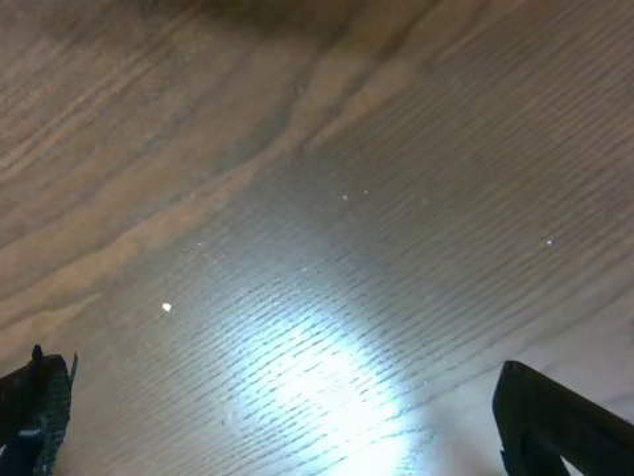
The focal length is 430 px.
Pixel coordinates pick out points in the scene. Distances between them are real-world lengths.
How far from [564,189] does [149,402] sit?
0.259m

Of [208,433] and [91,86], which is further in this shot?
[208,433]

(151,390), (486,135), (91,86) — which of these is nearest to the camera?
(91,86)

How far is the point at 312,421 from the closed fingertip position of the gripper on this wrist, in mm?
178

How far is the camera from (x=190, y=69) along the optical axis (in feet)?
0.675

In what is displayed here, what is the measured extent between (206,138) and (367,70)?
0.087 meters

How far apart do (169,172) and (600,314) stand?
0.249 meters

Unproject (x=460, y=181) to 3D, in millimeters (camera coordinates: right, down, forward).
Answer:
(74, -29, 228)

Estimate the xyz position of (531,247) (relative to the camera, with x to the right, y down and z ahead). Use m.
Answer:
(0.115, 0.005, 0.240)

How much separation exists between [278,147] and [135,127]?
0.073 m

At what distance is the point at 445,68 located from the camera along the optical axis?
215mm

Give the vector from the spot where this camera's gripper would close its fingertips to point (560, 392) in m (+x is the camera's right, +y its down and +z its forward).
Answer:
(0.052, -0.007, -0.014)

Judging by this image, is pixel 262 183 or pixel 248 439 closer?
pixel 262 183

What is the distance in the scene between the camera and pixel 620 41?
8.58 inches

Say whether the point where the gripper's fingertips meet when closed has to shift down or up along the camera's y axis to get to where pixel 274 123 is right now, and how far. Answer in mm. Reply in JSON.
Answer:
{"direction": "up", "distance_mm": 92}

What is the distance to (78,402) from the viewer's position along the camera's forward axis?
0.243m

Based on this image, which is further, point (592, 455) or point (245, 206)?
point (245, 206)

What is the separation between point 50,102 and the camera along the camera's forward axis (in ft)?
0.668

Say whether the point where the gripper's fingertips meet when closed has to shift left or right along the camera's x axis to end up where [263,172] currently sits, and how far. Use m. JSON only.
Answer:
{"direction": "left", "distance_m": 0.020}

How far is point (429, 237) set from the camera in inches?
9.23

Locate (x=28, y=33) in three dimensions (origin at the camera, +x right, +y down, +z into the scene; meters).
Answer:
(-0.141, -0.100, 0.196)

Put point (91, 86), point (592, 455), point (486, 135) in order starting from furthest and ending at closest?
point (486, 135)
point (91, 86)
point (592, 455)

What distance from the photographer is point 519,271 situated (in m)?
0.243

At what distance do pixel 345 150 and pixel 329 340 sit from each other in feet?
0.347

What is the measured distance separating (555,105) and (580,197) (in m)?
0.051

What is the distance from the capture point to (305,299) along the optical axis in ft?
0.780

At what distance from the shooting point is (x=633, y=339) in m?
0.258
